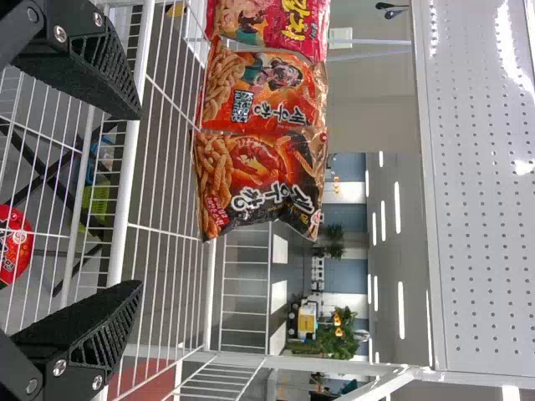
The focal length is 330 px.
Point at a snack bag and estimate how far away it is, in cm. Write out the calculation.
Location: (257, 177)
Edges: (197, 183), (323, 183)
Span in pixels = 323 - 197 = 126 px
True span ~ 18.2 cm
Depth = focal length * true span / span in pixels = 330 * 18.2 / 126 = 47.7 cm
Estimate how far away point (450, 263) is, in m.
0.484
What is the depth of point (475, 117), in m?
0.523
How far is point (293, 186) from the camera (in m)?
0.458
